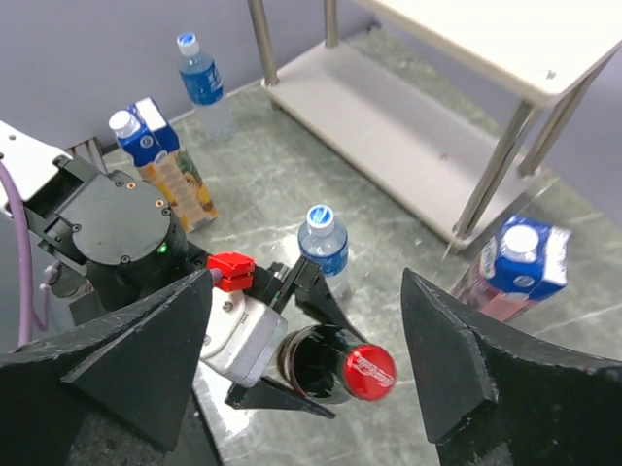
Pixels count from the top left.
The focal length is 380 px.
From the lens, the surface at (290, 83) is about 74.8 cm away.
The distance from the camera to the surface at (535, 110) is 34.7 cm.
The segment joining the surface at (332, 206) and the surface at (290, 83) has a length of 26.5 cm.
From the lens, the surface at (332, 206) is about 68.4 cm away.
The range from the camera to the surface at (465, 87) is 78.2 cm.
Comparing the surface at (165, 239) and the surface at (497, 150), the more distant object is the surface at (497, 150).
